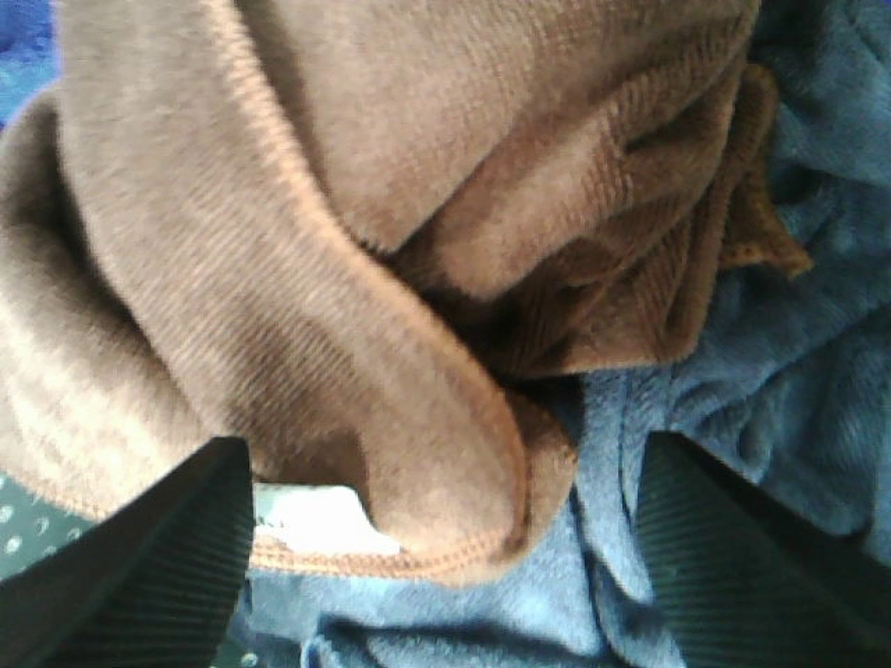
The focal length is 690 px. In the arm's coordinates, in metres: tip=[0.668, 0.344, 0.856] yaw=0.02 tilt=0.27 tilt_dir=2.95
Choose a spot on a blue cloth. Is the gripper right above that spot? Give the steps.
Blue cloth: at (816, 350)
Going straight down, the gripper lands at: (451, 463)
Offset right in the image ~ 0.071 m
Offset up in the image ~ 0.013 m
Image right, in the arm's axes = (cos(yaw), sin(yaw)) = (cos(0.02), sin(0.02)) = (1.000, 0.020)
Image up, in the arm's axes = (-sin(yaw), cos(yaw)) = (-0.020, 1.000)
Move = offset right * image right + offset up * image up = 0.071 * (1.000, 0.020) + 0.013 * (-0.020, 1.000) = (0.071, 0.014) m
Goal = tip + move = (0.668, 0.344) + (0.071, 0.014) = (0.739, 0.358) m
Length of the move = sqrt(0.071**2 + 0.014**2) = 0.072 m
Lined up (within 0.02 m)? 0.072 >= 0.02, so no
